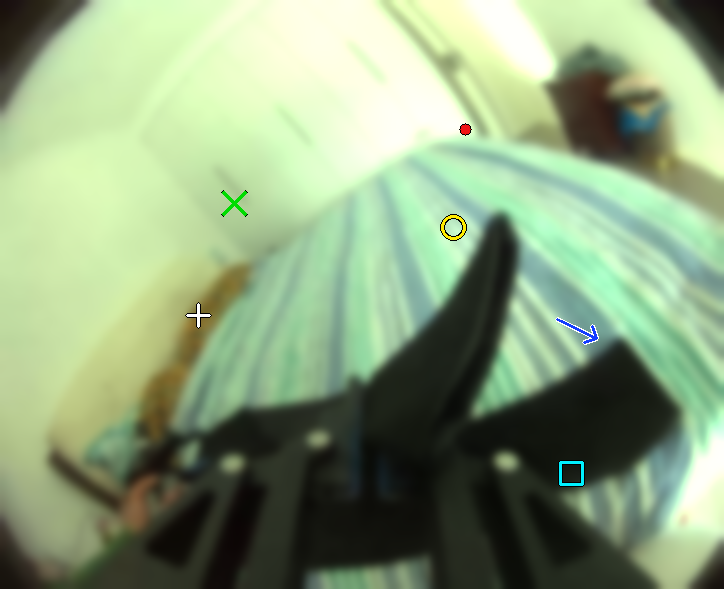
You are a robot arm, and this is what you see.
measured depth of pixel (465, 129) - 181.6 cm
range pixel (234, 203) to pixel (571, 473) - 273.9 cm
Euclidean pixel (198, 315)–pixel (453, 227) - 135.1 cm
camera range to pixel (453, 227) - 59.0 cm
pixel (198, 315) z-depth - 132.9 cm
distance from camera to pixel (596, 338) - 23.5 cm
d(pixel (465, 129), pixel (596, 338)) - 224.7 cm
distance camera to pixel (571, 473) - 16.1 cm
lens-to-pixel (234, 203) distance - 222.6 cm
